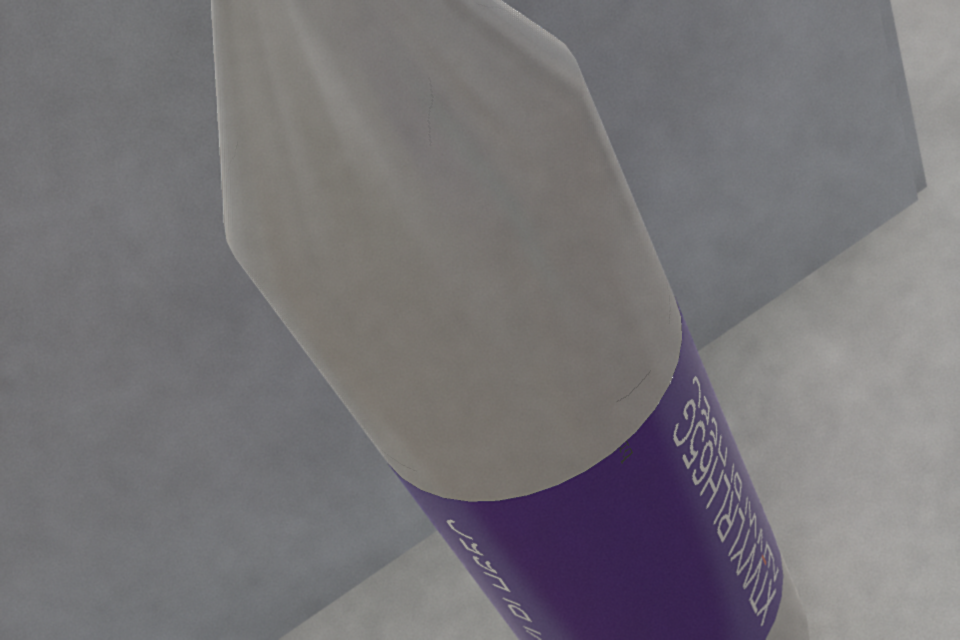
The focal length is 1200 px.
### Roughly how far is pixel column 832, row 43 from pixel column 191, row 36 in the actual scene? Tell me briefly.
Approximately 24.1 cm.

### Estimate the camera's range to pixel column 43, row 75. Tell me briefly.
That's 33.9 cm.

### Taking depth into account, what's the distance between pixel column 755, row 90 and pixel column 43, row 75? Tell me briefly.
I get 25.2 cm.

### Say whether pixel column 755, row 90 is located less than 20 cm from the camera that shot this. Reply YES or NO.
NO

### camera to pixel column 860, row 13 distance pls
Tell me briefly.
It's about 45.2 cm away.

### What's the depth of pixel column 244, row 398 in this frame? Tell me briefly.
The depth is 42.5 cm.

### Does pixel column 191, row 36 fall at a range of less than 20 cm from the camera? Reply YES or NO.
NO

